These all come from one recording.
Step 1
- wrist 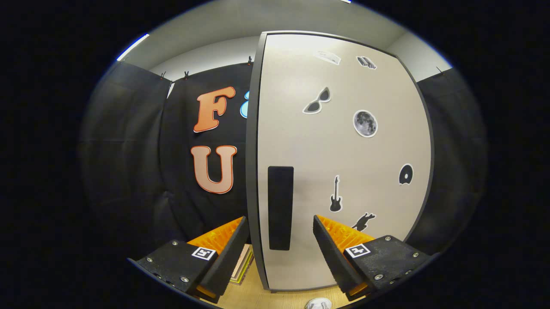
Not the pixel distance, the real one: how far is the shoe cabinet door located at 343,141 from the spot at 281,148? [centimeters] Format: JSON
{"result_cm": 8.0}
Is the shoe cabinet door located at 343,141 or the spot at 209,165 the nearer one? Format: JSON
{"result": "shoe cabinet door located at 343,141"}
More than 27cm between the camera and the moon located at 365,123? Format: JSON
{"result": false}
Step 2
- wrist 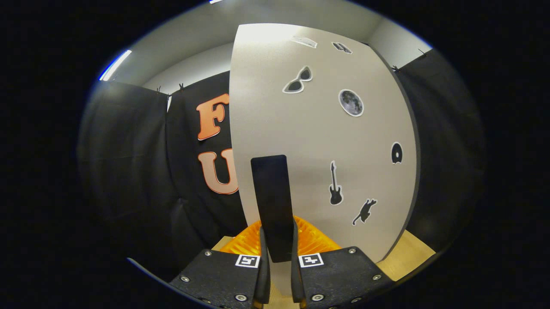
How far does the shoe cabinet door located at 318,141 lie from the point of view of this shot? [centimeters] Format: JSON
{"result_cm": 16.0}
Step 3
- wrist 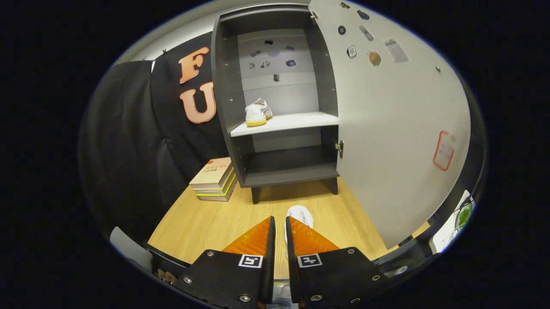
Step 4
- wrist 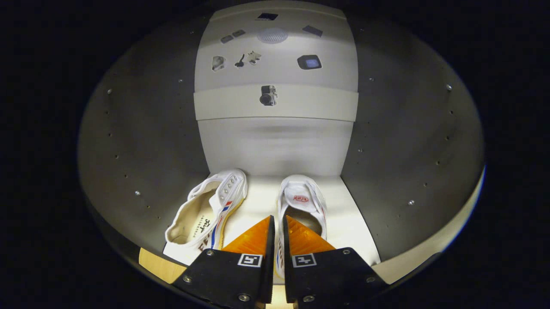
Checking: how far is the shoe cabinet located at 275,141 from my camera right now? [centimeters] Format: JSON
{"result_cm": 29.5}
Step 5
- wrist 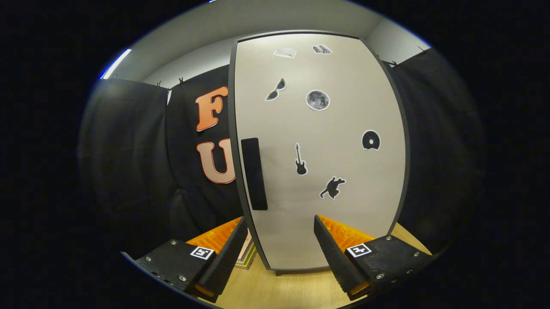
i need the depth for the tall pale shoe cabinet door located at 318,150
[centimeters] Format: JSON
{"result_cm": 22.4}
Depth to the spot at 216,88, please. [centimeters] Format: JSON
{"result_cm": 75.4}
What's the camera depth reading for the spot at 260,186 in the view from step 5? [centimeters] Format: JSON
{"result_cm": 23.5}
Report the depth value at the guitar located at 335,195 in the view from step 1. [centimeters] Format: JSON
{"result_cm": 16.5}
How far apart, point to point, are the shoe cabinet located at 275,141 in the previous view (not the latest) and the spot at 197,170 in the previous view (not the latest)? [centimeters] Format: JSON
{"result_cm": 19.2}
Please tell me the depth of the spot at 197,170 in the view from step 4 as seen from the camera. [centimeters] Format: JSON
{"result_cm": 28.4}
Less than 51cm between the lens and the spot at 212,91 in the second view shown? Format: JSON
{"result": false}
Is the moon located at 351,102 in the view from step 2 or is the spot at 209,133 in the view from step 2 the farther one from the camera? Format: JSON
{"result": "spot at 209,133 in the view from step 2"}
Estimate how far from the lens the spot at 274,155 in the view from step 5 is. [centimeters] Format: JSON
{"result_cm": 23.2}
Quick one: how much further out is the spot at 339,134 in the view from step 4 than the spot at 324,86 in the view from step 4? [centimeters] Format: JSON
{"result_cm": 4.9}
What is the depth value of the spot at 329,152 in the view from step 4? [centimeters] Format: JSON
{"result_cm": 30.6}
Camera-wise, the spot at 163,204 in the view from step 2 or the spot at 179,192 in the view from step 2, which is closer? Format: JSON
{"result": "spot at 163,204 in the view from step 2"}
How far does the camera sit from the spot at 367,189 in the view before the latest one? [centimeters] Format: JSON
{"result_cm": 20.6}
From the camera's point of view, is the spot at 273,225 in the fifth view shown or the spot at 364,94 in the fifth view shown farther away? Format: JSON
{"result": "spot at 273,225 in the fifth view shown"}
